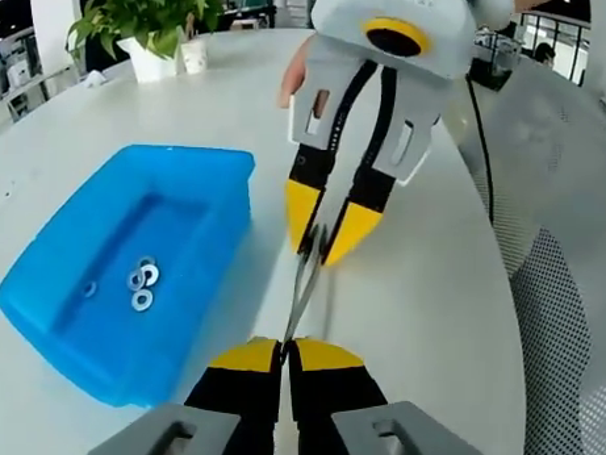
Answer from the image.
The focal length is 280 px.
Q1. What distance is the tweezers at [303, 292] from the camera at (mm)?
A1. The depth is 168 mm.

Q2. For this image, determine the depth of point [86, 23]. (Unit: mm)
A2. About 331 mm from the camera.

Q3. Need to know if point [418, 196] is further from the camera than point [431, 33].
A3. Yes

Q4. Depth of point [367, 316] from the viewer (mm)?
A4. Roughly 157 mm from the viewpoint.

